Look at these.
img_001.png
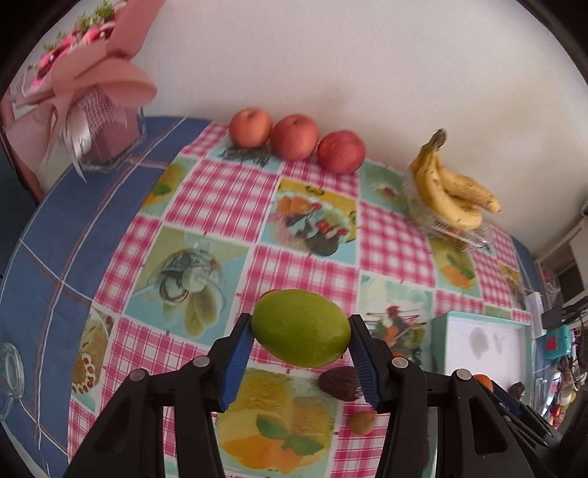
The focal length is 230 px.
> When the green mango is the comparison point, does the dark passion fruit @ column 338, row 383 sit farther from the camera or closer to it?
Farther
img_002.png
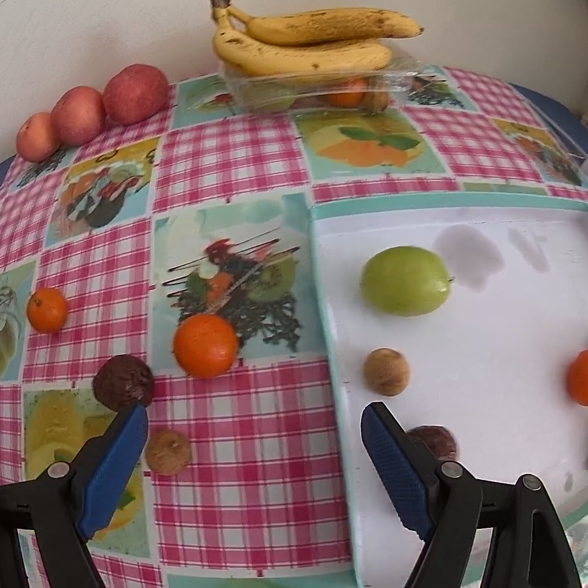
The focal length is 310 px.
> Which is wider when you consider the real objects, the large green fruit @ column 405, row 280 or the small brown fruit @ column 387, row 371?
The large green fruit
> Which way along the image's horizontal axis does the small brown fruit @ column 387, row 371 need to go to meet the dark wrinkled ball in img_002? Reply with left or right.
Left
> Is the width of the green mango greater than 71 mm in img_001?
No
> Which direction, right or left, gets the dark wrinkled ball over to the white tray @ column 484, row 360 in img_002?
Right
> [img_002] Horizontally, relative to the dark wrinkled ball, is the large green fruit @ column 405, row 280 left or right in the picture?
Right
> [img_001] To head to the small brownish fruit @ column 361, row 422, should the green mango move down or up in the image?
Down
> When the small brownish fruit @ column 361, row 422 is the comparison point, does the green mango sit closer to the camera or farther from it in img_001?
Closer
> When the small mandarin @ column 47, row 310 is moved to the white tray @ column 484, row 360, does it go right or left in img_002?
Right
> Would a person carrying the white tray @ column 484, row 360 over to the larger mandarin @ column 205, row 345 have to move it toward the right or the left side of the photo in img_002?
Left
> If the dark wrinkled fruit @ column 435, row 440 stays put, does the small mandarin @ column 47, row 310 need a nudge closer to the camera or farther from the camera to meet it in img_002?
Closer
